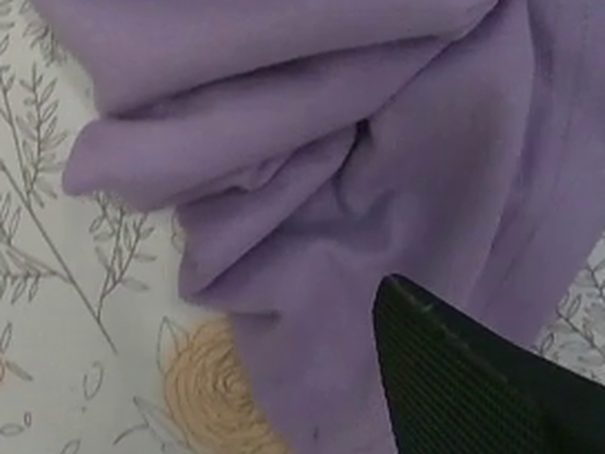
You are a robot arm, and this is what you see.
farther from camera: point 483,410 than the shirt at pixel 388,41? no
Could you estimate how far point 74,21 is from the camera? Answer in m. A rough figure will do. 0.21 m
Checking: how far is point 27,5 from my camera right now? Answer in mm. 249 mm
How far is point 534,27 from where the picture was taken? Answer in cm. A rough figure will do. 21 cm
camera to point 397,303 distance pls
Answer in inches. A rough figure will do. 5 in
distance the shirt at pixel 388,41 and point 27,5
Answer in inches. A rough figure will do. 5 in
